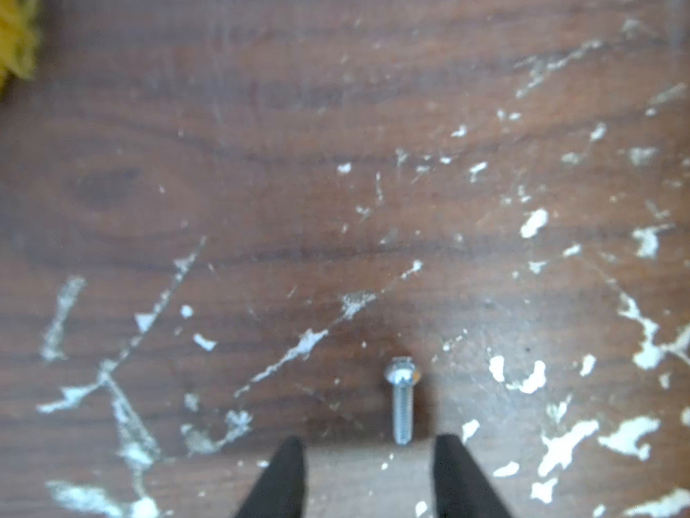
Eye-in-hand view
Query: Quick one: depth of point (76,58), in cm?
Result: about 8.4 cm
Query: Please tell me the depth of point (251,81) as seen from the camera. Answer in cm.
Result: about 8.4 cm
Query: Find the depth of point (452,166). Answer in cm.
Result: about 8.7 cm
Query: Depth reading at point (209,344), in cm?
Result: about 9.9 cm
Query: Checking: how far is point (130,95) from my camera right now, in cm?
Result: about 8.5 cm
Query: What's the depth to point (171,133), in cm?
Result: about 8.7 cm
